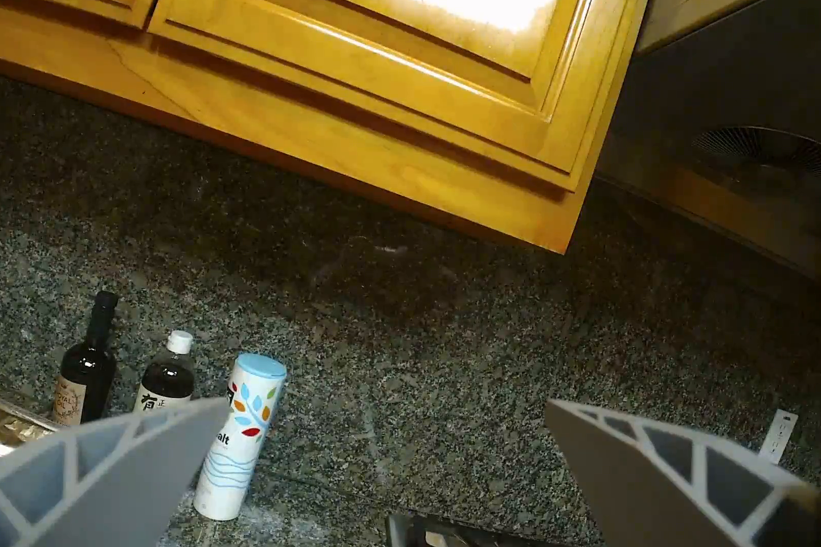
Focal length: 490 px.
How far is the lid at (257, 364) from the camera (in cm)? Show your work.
Actual span ≈ 6.5 cm
Edges: (237, 357), (285, 375)
Span in the image = sqrt((285 - 237)^2 + (375 - 357)^2) = 51 px
Depth = focal length * actual span / span in the image = 490 * 6.5 / 51 = 62.5 cm
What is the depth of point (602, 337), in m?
0.815
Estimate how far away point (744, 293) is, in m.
0.842
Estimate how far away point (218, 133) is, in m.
0.445
